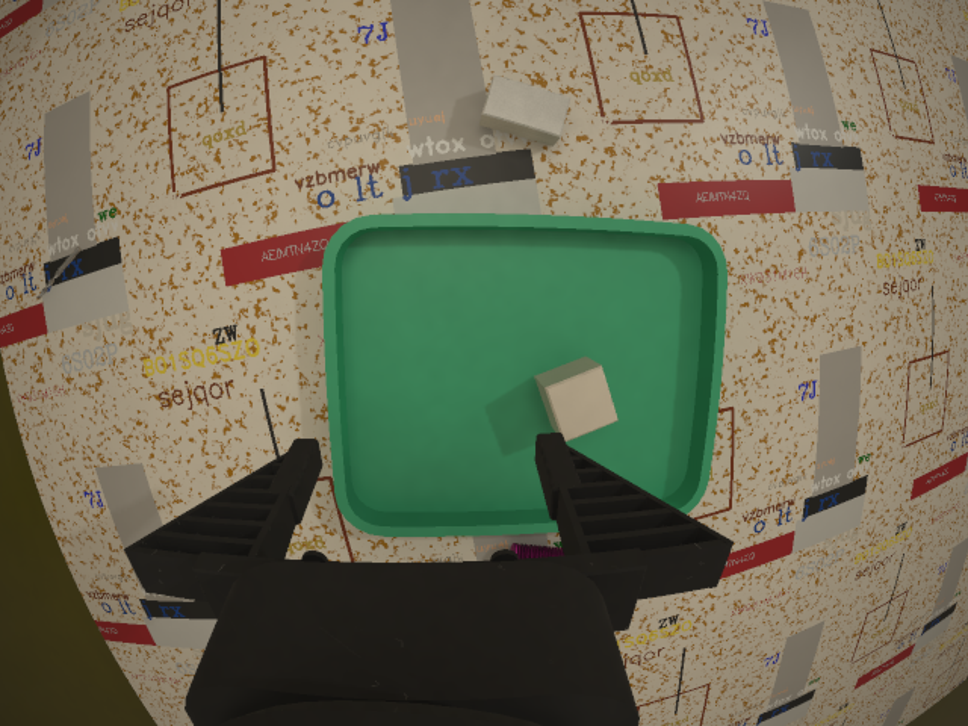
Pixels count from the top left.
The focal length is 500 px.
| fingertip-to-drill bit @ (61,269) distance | 0.284 m |
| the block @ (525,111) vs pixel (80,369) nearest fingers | the block @ (525,111) |
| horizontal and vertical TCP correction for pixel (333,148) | 0.056 m left and 0.093 m up |
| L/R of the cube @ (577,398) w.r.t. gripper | right |
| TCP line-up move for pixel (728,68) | 0.181 m right and 0.157 m up |
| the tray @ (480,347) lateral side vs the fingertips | right |
